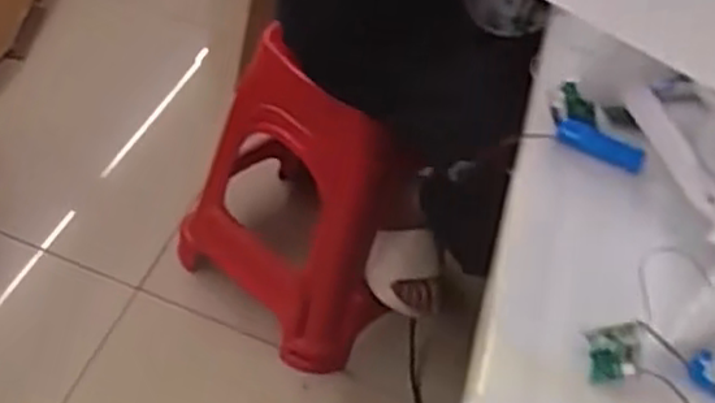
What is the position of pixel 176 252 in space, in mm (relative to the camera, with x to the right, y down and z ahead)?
(-332, 95, 1552)

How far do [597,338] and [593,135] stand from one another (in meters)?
0.214

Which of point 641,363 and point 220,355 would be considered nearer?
point 641,363

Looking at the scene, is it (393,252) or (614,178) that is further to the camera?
(393,252)

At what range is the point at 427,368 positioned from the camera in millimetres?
1444

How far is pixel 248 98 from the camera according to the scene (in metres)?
1.330

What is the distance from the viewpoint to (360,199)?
1.371 metres

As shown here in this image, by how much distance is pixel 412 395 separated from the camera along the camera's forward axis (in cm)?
145.2

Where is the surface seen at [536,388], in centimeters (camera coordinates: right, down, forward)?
(10.4, 10.9, 53.6)

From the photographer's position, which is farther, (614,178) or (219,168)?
(219,168)

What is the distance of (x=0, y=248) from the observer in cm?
160.4

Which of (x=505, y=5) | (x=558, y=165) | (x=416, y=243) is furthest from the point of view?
(x=416, y=243)

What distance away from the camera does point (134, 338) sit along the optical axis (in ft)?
5.130

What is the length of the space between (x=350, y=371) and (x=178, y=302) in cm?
32.9

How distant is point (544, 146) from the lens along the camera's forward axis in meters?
0.696

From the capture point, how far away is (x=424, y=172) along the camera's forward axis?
4.305 feet

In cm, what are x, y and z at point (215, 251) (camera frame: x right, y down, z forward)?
(-25.2, 8.9, 150.6)

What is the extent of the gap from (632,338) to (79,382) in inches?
50.21

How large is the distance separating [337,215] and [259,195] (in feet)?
1.439

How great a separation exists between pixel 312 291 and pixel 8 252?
0.621 meters

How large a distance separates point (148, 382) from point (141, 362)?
4.1 cm

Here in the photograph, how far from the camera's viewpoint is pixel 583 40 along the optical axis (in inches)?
27.40

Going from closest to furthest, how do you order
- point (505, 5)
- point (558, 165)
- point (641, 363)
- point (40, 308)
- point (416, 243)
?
point (641, 363), point (558, 165), point (505, 5), point (416, 243), point (40, 308)
